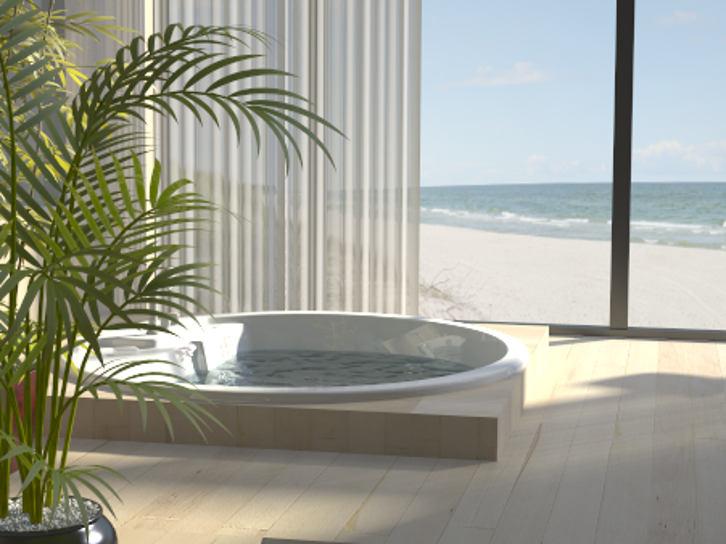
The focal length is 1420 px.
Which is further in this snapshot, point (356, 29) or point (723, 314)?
point (723, 314)

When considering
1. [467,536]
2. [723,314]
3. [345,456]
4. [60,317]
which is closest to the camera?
[60,317]

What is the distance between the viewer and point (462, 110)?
634 inches

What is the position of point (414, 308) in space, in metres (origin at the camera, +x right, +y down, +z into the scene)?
(0.22, 0.16, 6.15)

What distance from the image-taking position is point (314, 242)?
20.3 ft

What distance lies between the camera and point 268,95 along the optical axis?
6147 millimetres

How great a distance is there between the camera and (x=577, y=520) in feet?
11.3

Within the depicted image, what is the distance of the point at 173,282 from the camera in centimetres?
282

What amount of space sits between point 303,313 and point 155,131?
3.88 ft

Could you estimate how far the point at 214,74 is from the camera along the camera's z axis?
6.20m

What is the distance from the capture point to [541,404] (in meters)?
4.75

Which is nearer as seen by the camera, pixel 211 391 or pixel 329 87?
pixel 211 391

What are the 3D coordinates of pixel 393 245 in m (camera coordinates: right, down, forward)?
(0.13, -0.12, 6.16)

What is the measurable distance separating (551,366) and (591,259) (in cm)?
1099

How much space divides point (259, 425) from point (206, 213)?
7.60 feet

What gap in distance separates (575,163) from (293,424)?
40.7ft

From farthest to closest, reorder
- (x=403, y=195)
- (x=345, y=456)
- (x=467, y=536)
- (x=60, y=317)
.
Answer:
(x=403, y=195), (x=345, y=456), (x=467, y=536), (x=60, y=317)

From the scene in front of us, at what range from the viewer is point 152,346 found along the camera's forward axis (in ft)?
16.7

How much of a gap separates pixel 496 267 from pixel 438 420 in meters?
12.4

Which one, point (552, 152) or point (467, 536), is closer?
point (467, 536)

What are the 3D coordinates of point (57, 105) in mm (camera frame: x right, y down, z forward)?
(-586, -320, 2750)

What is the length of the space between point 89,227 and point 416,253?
11.4ft

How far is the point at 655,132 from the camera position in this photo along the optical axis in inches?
628
